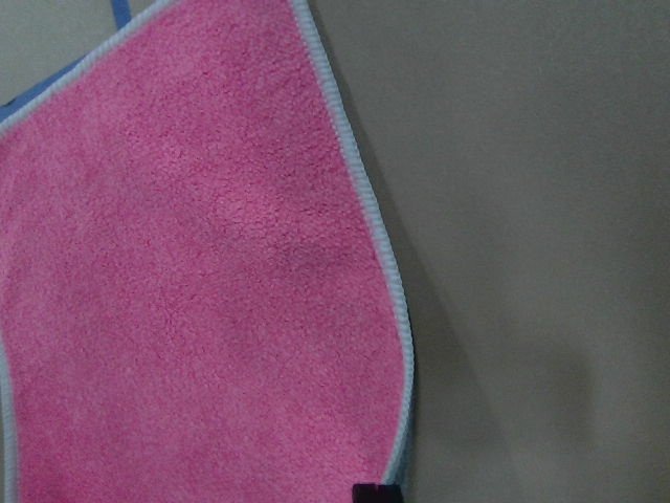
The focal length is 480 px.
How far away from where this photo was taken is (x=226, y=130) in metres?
0.202

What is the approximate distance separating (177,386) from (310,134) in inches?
5.26

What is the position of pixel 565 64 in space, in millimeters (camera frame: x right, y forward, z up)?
(72, 151, 58)

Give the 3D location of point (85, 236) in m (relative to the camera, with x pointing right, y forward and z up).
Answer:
(-0.126, 0.244, 0.007)

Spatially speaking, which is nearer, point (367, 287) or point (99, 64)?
point (367, 287)

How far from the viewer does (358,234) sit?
0.184m

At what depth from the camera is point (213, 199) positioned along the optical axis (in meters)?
0.209

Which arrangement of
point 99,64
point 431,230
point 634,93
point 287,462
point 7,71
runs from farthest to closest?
1. point 7,71
2. point 99,64
3. point 287,462
4. point 431,230
5. point 634,93

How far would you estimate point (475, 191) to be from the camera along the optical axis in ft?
0.544

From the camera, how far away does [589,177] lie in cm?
15.1

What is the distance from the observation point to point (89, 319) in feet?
0.826

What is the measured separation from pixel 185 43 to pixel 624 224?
182mm

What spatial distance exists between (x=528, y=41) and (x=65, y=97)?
21.4 centimetres

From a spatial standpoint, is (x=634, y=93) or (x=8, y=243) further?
(x=8, y=243)

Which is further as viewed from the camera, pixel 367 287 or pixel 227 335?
pixel 227 335

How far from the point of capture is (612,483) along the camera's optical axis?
0.158 m

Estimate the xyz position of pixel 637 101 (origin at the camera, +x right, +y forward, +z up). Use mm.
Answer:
(90, 144, 44)

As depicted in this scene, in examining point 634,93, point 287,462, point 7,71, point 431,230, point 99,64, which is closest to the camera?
point 634,93

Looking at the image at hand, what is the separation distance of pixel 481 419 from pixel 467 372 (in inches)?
0.70

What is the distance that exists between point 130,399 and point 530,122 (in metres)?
0.221

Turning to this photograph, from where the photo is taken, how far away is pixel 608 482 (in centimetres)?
15.8

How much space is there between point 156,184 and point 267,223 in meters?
0.060

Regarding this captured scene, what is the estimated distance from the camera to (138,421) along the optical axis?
242mm
